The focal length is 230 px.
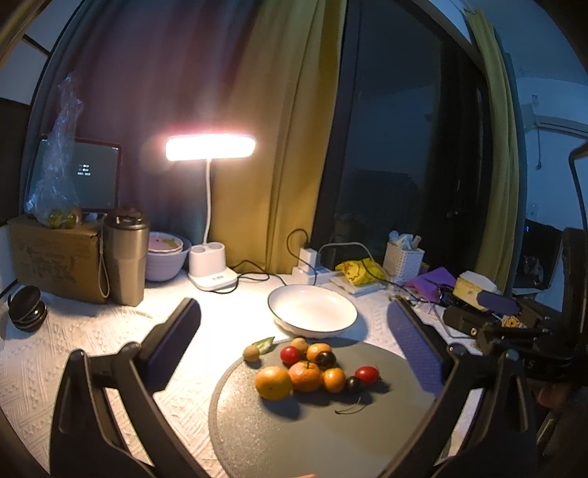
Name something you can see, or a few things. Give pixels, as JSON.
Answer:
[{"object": "cardboard box", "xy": [55, 263]}, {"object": "screen", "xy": [86, 173]}]

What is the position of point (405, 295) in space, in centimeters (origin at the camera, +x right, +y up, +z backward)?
(30.5, -15.4, -53.6)

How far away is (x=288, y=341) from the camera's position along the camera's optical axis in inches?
13.47

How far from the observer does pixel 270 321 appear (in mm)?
395

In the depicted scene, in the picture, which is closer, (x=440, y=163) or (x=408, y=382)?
(x=408, y=382)

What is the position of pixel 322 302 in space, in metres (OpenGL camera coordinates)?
(0.066, -0.140, -0.476)

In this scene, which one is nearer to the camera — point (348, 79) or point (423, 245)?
point (348, 79)

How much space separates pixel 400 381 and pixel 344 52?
87.5cm

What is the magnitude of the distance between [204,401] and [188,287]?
28.9 cm

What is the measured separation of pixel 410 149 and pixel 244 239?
750mm

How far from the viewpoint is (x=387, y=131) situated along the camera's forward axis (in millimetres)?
708

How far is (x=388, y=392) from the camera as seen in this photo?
23.8cm

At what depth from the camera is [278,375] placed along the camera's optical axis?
0.713 feet

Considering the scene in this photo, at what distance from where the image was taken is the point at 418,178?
2.817 feet

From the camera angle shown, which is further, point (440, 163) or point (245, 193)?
point (440, 163)

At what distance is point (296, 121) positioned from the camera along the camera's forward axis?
0.483 metres

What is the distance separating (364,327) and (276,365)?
8.33 inches

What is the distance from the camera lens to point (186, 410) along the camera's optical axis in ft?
0.565
